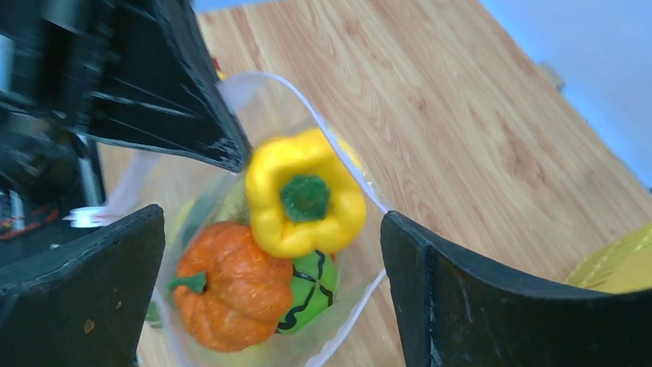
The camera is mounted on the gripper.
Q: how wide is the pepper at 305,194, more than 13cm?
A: nope
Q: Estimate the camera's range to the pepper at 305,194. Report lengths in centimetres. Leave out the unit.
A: 19.9
